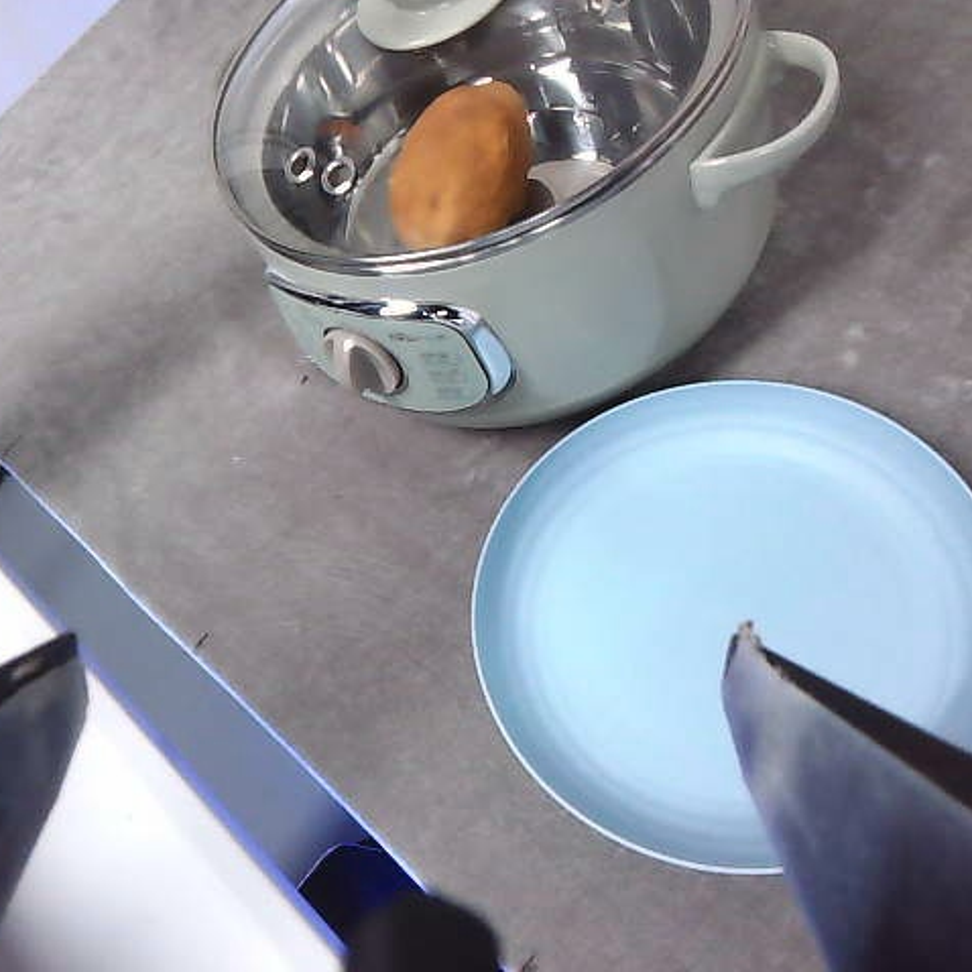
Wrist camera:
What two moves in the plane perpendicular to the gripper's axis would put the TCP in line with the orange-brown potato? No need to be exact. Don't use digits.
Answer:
one inch to the right and two inches up
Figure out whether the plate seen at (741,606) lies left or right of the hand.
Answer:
right
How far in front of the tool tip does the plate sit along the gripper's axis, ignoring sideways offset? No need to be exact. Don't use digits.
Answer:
eight inches
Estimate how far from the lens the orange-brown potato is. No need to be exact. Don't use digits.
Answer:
sixteen inches
